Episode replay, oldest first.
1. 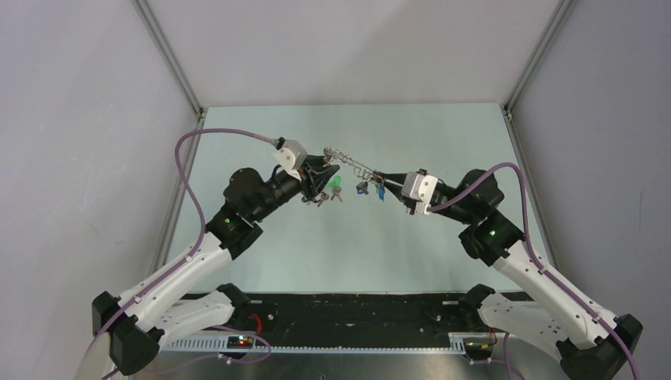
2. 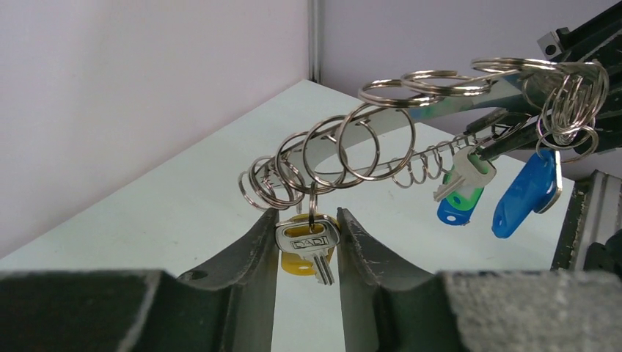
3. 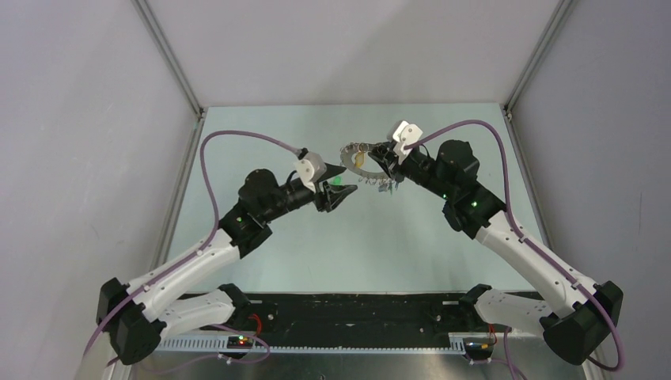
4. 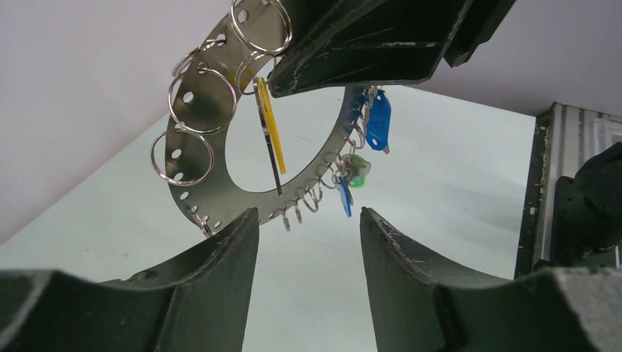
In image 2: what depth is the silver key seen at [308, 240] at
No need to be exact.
~0.12 m
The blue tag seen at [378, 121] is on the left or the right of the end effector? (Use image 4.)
right
